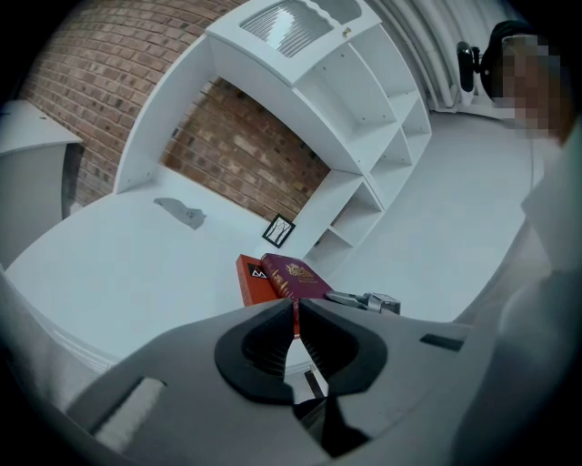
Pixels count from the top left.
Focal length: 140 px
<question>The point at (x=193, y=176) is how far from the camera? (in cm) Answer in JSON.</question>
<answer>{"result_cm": 53.5}</answer>
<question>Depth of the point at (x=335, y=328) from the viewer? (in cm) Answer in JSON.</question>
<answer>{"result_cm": 6.6}</answer>
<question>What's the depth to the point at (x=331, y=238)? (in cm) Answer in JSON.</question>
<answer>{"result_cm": 86.0}</answer>
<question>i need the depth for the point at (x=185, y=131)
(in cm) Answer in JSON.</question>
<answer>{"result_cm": 42.9}</answer>
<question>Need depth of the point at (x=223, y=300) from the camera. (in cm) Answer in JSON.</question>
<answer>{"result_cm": 27.0}</answer>
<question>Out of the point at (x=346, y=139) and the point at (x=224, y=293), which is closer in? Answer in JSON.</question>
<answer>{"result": "point at (x=224, y=293)"}</answer>
